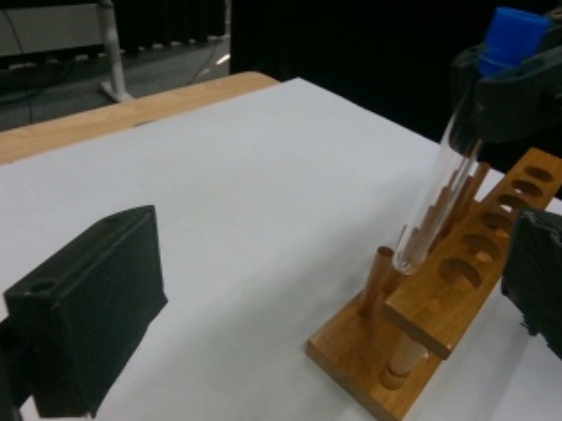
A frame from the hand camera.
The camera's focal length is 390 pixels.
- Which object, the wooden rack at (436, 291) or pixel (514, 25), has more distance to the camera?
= wooden rack at (436, 291)
